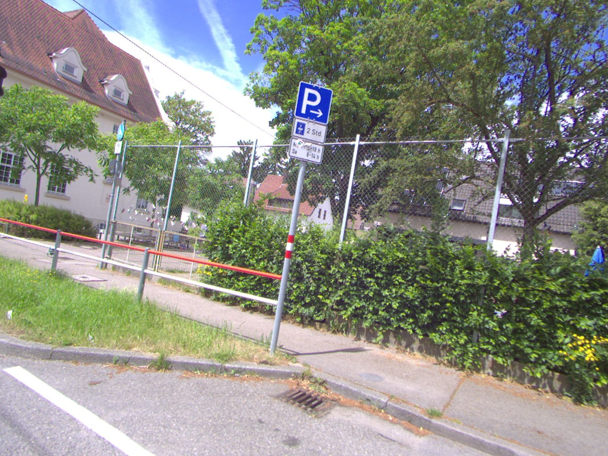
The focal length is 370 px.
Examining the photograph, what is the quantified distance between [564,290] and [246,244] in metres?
5.24

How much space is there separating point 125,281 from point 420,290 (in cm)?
648

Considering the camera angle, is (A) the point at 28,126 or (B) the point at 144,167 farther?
(B) the point at 144,167

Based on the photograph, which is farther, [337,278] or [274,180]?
[274,180]

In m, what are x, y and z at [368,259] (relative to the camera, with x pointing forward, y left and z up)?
(6.07, -1.05, -0.49)

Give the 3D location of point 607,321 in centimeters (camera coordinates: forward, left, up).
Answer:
(434, -359, -106)

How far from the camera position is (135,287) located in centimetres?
795

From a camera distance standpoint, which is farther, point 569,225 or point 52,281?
point 569,225

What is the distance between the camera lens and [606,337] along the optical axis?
4.38 meters

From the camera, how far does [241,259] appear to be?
24.2ft

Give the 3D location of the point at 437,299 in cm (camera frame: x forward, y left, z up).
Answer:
(540, -194, -100)

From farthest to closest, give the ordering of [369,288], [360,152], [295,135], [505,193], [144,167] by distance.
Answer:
[144,167] > [360,152] > [369,288] > [505,193] > [295,135]

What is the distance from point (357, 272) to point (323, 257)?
0.60 m

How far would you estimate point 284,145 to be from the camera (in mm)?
7343

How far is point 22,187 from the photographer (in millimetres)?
25180

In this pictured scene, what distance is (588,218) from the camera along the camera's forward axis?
73.8ft

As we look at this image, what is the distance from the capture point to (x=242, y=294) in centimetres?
723

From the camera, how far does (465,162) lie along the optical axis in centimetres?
648

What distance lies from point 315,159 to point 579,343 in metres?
3.87

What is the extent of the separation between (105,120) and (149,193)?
48.1ft

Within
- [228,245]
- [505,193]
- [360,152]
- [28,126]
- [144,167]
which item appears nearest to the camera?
[505,193]

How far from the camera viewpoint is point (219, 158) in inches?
1010

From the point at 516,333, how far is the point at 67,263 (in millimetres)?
10750
